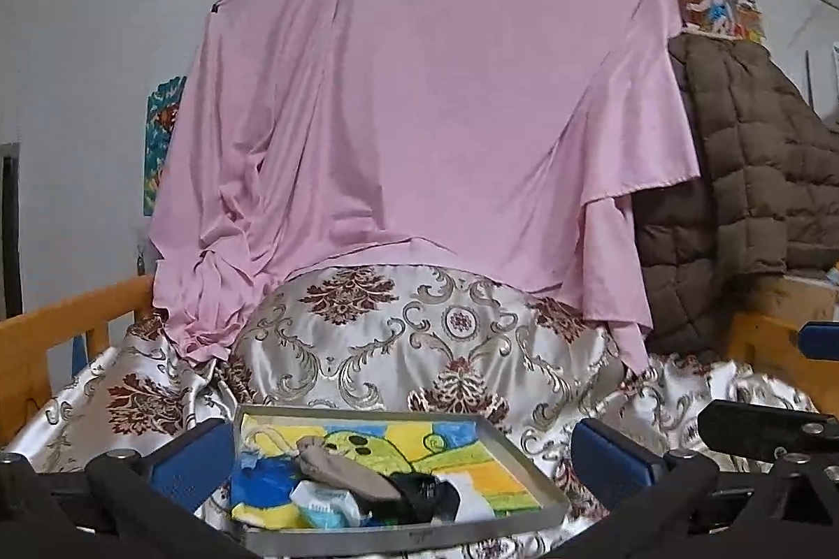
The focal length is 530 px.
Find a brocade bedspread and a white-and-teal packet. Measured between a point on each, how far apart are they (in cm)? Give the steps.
Brocade bedspread: pixel (390, 347), depth ~ 76.8 cm
White-and-teal packet: pixel (327, 508), depth ~ 45.0 cm
Difference across the image ~ 13.0 cm
Depth difference = 76.8 - 45.0 = 31.8 cm
Total distance = sqrt(difference across the image**2 + depth difference**2) = sqrt(13.0**2 + 31.8**2) = 34.4 cm
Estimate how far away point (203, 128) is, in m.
1.131
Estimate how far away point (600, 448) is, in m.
0.119
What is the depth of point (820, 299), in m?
0.615
